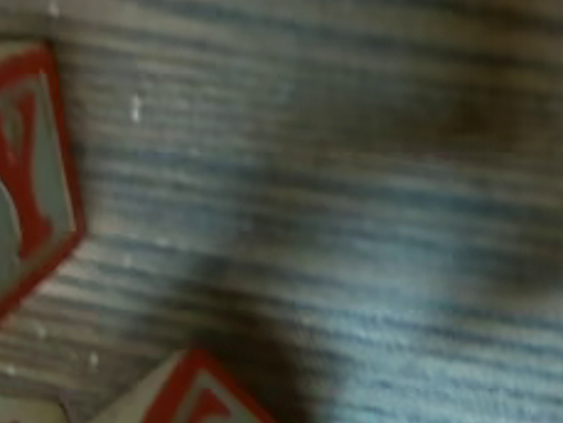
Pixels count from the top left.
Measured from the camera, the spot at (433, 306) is 11.0 cm away.
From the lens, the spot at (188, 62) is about 10.5 cm away.
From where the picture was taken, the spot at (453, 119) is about 10.0 cm away.
